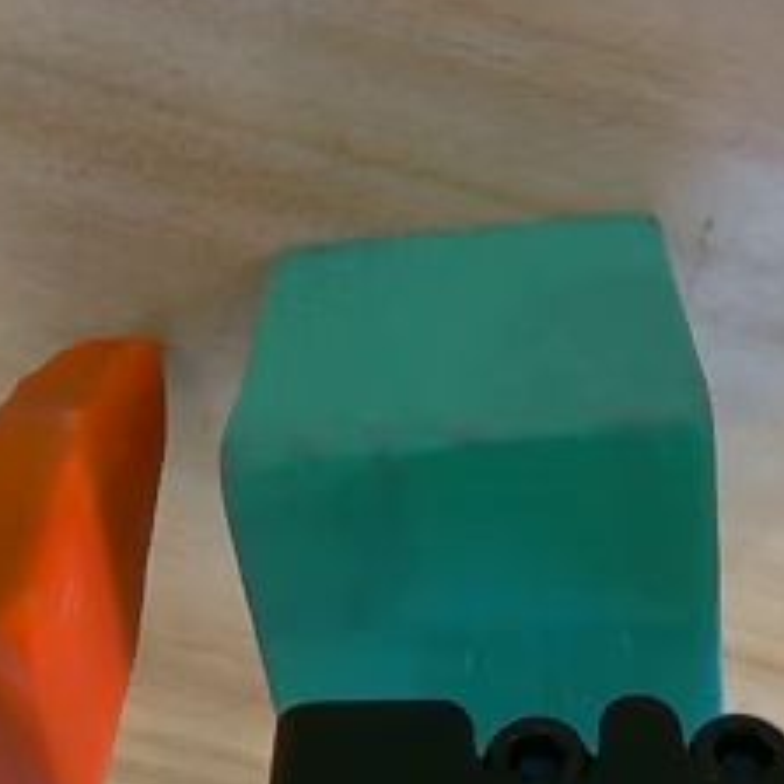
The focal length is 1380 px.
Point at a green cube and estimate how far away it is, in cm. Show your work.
Pixel: (467, 470)
Edges: (225, 500), (717, 466)
Apparent span = √((717 - 225)² + (500 - 466)²) = 493 px
True span ≈ 4.0 cm
Depth = focal length · true span / apparent span = 1380 · 4.0 / 493 = 11.2 cm
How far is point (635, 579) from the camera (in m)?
0.114
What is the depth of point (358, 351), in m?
0.123
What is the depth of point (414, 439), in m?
0.110
